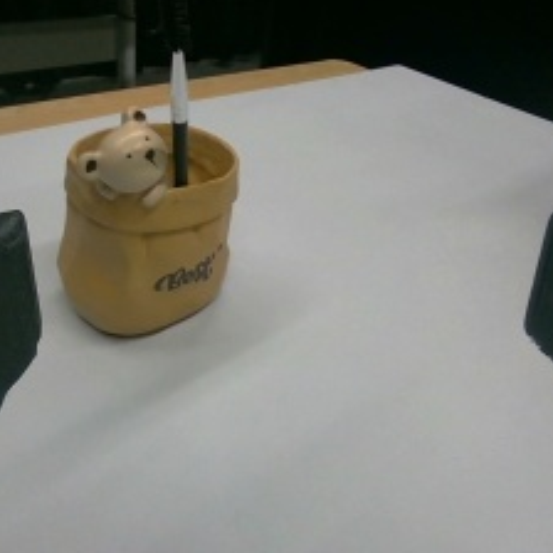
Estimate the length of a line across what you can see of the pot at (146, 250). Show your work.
Physical size ≈ 7.1 cm
Edges: (68, 223), (225, 238)
Apparent size = √((225 - 68)² + (238 - 223)²) = 158 px
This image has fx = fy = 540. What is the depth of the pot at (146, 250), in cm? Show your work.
Depth = focal length × physical size / apparent size = 540 × 7.1 / 158 = 24.3 cm
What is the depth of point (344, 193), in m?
0.402
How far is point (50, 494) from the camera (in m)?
0.188
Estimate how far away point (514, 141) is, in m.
0.536
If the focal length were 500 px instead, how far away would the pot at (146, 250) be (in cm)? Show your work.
Depth = focal length × physical size / apparent size = 500 × 7.1 / 158 = 22.5 cm
